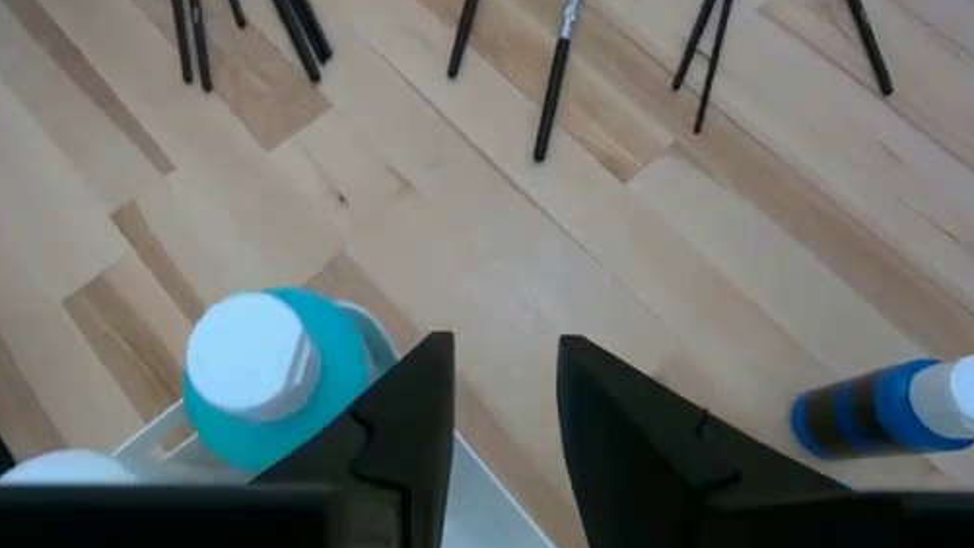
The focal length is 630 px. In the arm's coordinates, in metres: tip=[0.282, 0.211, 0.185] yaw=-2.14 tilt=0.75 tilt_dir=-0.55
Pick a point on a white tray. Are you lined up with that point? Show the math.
White tray: at (467, 521)
Going straight down, the gripper lands at: (480, 453)
Offset right in the image ~ -0.006 m
Offset up in the image ~ -0.029 m
Image right, in the arm's axes = (cos(yaw), sin(yaw)) = (cos(-2.14), sin(-2.14)) = (-0.539, -0.842)
Image up, in the arm's axes = (-sin(yaw), cos(yaw)) = (0.842, -0.539)
Move = offset right * image right + offset up * image up = -0.006 * (-0.539, -0.842) + (-0.029) * (0.842, -0.539) = (-0.021, 0.021) m
Goal = tip + move = (0.282, 0.211) + (-0.021, 0.021) = (0.261, 0.232) m
Distance to move = sqrt((-0.021)**2 + 0.021**2) = 0.030 m
Lined up (within 0.02 m)? 0.030 >= 0.02, so no
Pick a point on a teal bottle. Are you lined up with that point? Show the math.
Teal bottle: at (263, 376)
Going straight down, the gripper lands at: (480, 453)
Offset right in the image ~ -0.053 m
Offset up in the image ~ 0.004 m
Image right, in the arm's axes = (cos(yaw), sin(yaw)) = (cos(-2.14), sin(-2.14)) = (-0.539, -0.842)
Image up, in the arm's axes = (-sin(yaw), cos(yaw)) = (0.842, -0.539)
Move = offset right * image right + offset up * image up = -0.053 * (-0.539, -0.842) + 0.004 * (0.842, -0.539) = (0.032, 0.042) m
Goal = tip + move = (0.282, 0.211) + (0.032, 0.042) = (0.314, 0.253) m
Distance to move = sqrt(0.032**2 + 0.042**2) = 0.053 m
Lined up (within 0.02 m)? 0.053 >= 0.02, so no
